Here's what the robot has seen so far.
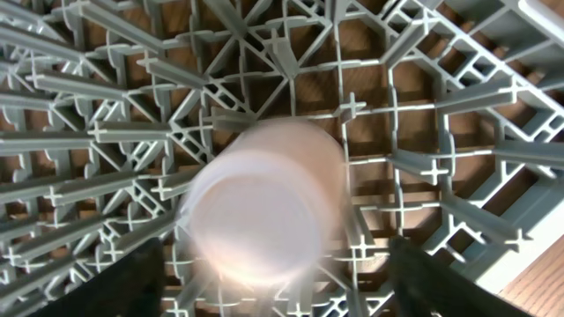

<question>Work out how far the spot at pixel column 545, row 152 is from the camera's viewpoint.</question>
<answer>16.7 cm</answer>
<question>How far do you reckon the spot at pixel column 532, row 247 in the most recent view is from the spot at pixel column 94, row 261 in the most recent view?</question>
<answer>35.0 cm</answer>
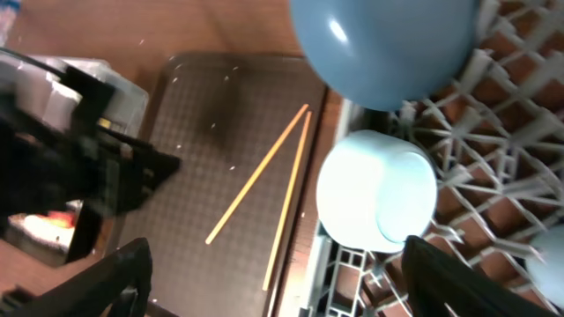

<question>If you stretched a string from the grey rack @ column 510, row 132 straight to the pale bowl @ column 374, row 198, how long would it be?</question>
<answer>19.2 cm</answer>
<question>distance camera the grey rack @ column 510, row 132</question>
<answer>29.9 cm</answer>
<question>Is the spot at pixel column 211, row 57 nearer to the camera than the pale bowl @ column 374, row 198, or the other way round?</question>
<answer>The pale bowl @ column 374, row 198</answer>
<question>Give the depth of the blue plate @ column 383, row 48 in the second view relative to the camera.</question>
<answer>23.6 cm</answer>
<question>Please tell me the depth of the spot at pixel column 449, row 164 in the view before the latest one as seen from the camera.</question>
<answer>20.7 cm</answer>
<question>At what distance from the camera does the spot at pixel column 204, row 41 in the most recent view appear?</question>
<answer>48.9 cm</answer>
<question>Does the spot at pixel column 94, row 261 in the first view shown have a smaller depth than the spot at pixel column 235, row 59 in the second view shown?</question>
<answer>Yes</answer>
